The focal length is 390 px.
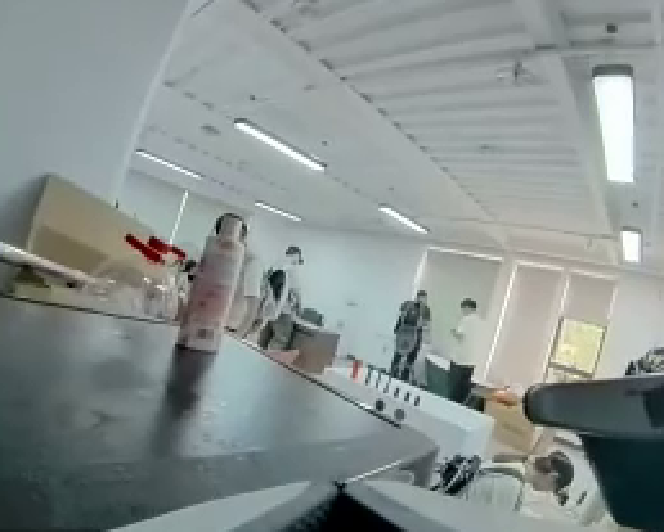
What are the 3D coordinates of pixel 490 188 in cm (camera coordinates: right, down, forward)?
(185.4, -92.6, 438.7)

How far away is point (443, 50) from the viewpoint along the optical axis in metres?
2.327

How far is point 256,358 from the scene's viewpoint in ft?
2.160

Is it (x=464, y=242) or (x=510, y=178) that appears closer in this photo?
(x=510, y=178)

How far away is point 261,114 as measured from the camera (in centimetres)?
410.9

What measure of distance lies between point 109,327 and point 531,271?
5149mm

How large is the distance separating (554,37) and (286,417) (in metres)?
2.150

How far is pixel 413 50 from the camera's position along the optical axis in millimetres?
2424

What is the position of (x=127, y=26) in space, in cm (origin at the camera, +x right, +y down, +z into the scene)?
(-82.2, -97.8, 136.1)

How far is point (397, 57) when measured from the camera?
2.558 m

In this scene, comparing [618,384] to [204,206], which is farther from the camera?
[204,206]

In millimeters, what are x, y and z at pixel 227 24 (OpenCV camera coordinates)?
(-679, -1590, 2321)

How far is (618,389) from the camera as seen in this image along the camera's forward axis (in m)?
0.159

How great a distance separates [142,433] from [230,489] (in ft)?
0.302

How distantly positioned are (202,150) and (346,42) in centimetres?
325.5

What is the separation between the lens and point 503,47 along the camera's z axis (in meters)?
2.111

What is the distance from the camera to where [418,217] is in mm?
5132

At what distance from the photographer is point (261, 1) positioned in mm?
2301

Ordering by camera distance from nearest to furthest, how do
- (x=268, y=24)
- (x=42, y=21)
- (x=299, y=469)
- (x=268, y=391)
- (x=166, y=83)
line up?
1. (x=299, y=469)
2. (x=268, y=391)
3. (x=42, y=21)
4. (x=268, y=24)
5. (x=166, y=83)

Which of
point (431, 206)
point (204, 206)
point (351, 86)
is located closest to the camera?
point (351, 86)

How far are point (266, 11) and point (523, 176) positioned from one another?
2844mm

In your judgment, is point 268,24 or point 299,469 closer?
point 299,469

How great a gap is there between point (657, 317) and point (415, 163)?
3400mm
